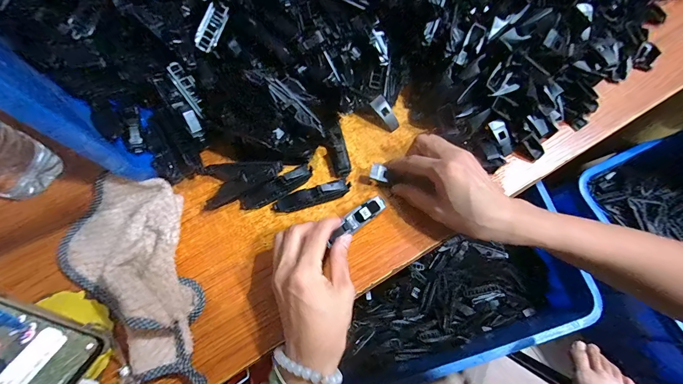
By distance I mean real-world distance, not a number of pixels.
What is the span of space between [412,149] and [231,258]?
21.4 centimetres

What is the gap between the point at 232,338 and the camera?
0.993 ft

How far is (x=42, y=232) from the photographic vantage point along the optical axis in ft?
1.166

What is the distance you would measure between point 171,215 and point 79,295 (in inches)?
4.74

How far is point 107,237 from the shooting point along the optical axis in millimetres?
332

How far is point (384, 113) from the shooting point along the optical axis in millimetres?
366

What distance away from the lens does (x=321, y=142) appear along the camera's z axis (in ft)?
1.114

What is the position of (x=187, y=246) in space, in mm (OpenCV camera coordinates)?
(-157, 56, 330)

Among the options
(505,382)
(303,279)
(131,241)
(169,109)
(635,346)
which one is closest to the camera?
(303,279)

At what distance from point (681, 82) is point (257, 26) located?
0.493 meters

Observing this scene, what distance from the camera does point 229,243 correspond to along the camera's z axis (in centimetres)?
33.2

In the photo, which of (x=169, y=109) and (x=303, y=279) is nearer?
(x=303, y=279)

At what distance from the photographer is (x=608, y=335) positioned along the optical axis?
0.715 metres

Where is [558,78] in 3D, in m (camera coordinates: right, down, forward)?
(0.238, -0.125, 0.356)

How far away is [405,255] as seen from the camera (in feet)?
1.071

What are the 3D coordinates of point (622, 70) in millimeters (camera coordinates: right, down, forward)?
(331, -143, 381)

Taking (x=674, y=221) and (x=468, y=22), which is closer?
(x=468, y=22)

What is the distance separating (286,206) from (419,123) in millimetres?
179

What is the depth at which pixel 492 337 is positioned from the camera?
665 millimetres

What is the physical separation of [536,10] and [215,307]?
45.1 centimetres

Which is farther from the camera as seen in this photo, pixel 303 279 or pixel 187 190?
pixel 187 190

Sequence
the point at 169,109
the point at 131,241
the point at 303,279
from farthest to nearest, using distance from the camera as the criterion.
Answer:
the point at 169,109, the point at 131,241, the point at 303,279

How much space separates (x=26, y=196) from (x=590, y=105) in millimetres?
638
